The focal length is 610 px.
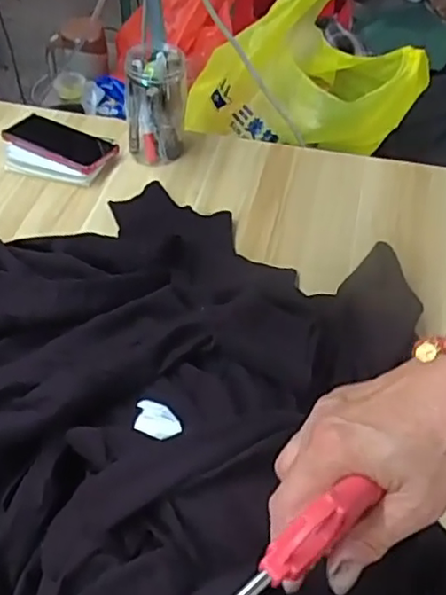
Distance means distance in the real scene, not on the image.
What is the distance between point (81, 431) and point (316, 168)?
532 mm

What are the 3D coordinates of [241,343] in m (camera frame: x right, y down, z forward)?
(0.015, 0.039, 0.531)

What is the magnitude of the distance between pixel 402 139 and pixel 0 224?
648mm

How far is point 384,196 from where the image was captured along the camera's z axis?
2.711ft

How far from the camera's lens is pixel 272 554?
0.279 metres

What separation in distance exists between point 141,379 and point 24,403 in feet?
0.323

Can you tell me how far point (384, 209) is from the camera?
816 mm

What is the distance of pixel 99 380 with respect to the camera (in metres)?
0.495

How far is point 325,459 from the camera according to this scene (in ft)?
1.027

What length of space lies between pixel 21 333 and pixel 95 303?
7.2 cm

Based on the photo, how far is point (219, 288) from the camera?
2.053 ft

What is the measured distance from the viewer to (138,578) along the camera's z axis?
1.241ft

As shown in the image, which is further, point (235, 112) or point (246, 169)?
point (235, 112)

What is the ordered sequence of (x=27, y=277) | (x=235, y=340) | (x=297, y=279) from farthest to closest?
(x=297, y=279)
(x=27, y=277)
(x=235, y=340)

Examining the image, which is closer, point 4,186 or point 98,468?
point 98,468

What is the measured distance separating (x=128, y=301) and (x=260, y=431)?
203 mm

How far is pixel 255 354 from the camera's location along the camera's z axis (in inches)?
20.91

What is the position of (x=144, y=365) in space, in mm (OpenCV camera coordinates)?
(-66, 56, 513)

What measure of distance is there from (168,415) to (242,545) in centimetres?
10.6

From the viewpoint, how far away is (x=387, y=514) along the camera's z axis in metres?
0.314

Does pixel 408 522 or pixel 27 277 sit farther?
pixel 27 277

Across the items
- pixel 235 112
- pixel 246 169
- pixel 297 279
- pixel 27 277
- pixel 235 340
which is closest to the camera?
pixel 235 340

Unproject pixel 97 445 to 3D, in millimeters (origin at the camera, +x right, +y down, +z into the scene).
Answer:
(-95, 110, 462)
